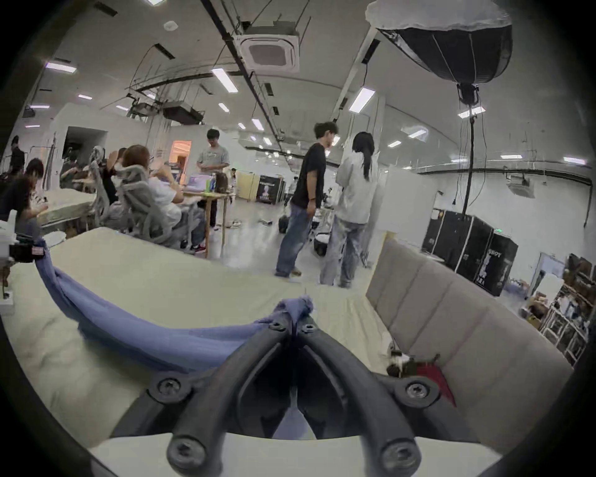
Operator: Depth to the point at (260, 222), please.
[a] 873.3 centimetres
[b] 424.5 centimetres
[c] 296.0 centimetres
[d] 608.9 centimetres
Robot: [b]
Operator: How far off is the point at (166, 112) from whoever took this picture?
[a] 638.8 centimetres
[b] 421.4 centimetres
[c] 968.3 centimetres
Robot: [b]
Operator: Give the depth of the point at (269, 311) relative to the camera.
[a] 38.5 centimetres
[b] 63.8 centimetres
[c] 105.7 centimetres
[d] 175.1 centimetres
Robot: [b]
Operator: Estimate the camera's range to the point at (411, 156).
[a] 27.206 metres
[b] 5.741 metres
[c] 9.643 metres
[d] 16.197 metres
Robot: [b]
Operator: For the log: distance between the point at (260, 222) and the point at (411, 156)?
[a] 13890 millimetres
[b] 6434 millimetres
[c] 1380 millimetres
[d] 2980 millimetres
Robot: [b]
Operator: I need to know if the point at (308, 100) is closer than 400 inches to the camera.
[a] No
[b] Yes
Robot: [b]
